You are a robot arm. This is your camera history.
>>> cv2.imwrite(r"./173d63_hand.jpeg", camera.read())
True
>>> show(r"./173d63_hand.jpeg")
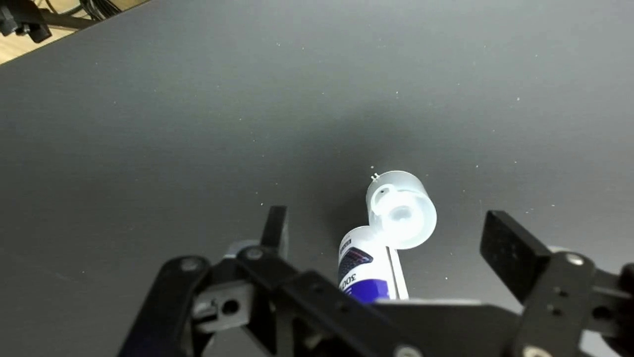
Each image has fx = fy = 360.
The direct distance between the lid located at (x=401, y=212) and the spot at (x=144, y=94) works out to 271 mm.
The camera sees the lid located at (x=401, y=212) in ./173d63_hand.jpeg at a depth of 321 mm.
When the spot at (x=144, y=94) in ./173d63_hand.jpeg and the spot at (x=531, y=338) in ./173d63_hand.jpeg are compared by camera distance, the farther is the spot at (x=144, y=94) in ./173d63_hand.jpeg.
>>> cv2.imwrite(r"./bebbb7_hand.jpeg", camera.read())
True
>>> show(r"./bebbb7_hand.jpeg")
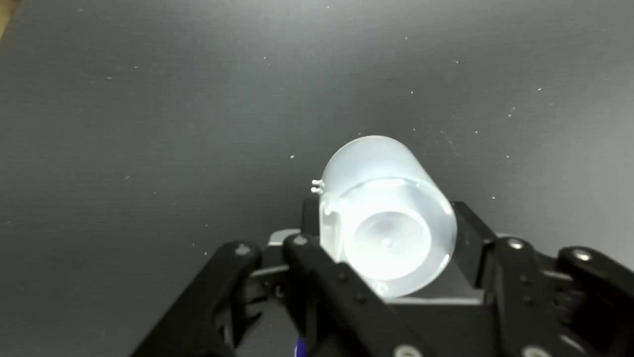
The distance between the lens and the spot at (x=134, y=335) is 364 mm.
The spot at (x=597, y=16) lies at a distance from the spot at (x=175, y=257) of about 367 mm.
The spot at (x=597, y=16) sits 237 mm from the camera.
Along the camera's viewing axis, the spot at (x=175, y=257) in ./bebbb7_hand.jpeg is 325 mm out.
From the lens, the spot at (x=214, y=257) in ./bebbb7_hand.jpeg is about 111 mm away.
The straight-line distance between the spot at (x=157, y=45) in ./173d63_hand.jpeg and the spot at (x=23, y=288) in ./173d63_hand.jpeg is 353 mm.
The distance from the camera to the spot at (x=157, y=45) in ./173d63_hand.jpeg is 339 mm.
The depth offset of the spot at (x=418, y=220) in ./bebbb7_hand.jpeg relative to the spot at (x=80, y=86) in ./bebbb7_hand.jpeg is -123 mm.
